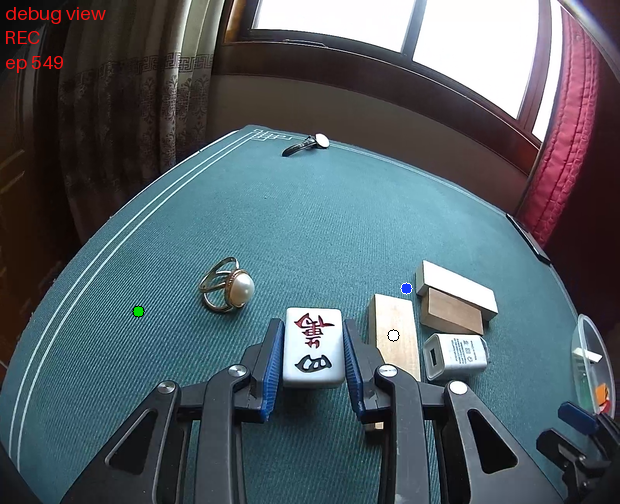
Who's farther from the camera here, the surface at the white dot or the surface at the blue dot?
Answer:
the surface at the blue dot
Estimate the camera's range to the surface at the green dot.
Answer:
about 12.6 centimeters
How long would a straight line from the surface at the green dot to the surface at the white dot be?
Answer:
about 16.7 centimeters
